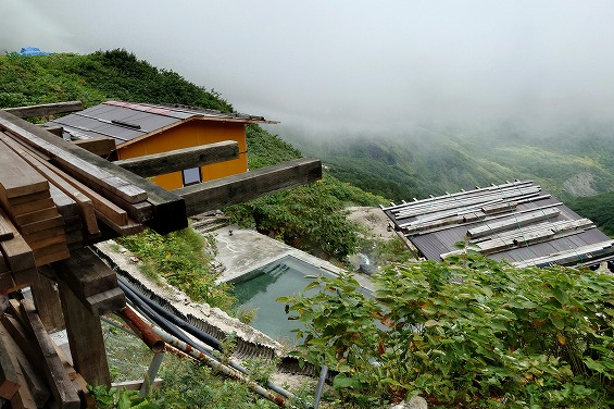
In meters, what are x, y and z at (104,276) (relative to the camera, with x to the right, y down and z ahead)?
(-0.96, 0.34, 2.07)

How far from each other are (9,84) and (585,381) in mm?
25233

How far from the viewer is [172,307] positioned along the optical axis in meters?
6.62

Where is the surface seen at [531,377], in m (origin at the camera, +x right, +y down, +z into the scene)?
(2.04, 1.57, 3.98)

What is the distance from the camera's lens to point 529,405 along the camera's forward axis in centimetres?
375

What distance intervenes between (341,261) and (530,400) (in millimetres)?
12878

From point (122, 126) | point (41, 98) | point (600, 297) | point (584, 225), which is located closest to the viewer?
point (600, 297)

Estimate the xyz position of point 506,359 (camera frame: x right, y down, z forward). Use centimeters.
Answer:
(174, 135, 381)

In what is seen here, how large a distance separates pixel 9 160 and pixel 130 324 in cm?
112

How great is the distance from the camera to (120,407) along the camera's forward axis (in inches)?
94.0

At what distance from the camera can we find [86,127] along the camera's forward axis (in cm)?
1483

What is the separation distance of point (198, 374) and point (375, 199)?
32.0 metres

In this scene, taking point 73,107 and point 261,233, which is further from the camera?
point 261,233

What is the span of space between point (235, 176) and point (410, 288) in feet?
7.55

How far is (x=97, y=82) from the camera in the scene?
30.5 meters

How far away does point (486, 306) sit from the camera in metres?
4.03

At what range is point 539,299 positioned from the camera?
414cm

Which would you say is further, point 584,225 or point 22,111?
point 584,225

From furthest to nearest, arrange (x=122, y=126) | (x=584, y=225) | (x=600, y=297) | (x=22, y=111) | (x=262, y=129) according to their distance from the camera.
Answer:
1. (x=262, y=129)
2. (x=122, y=126)
3. (x=584, y=225)
4. (x=22, y=111)
5. (x=600, y=297)

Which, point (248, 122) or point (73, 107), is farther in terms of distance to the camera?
point (248, 122)

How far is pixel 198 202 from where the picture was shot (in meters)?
2.18

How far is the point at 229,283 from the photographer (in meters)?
11.5

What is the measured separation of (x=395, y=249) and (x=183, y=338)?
14.1 metres
